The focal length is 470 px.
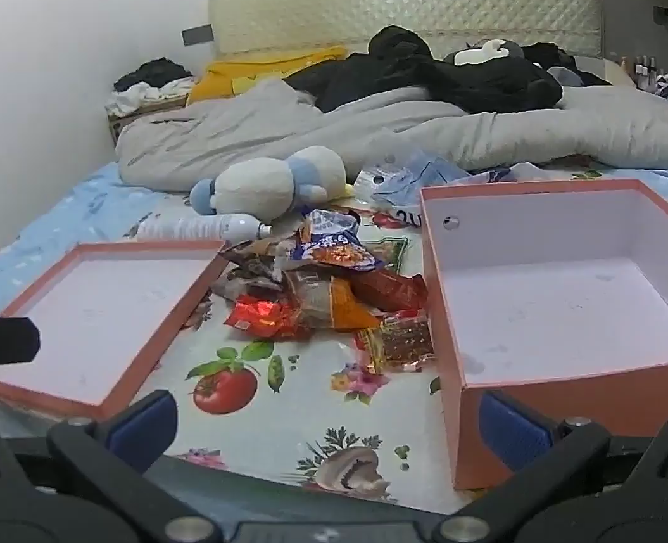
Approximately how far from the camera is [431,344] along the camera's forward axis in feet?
1.601

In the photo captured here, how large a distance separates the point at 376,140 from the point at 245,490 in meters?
0.651

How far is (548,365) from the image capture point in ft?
1.441

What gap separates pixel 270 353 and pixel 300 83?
1.095 m

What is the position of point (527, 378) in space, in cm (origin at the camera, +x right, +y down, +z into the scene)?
(19.2, 10.5, 43.1)

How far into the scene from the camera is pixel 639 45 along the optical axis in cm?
171.3

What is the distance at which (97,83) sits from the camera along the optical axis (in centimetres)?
187.3

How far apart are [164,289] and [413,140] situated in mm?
528

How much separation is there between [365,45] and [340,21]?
16.2 cm

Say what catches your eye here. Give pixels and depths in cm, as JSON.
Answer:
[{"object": "shallow pink box lid", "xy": [169, 327], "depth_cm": 55.2}, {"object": "deeper pink box", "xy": [625, 396], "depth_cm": 26.8}, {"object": "white bottle", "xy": [201, 225], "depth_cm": 71.8}]

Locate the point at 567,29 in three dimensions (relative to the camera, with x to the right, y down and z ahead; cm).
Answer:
(106.3, -110.8, 174.8)

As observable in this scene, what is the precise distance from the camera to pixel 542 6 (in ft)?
5.645

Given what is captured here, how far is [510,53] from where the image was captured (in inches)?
59.90

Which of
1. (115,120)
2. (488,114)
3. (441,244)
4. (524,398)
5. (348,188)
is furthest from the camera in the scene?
(115,120)

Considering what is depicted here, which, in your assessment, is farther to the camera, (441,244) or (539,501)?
(441,244)

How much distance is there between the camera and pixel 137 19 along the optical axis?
2107 mm

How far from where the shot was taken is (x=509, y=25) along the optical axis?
1.800 m

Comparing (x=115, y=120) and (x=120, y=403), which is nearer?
(x=120, y=403)
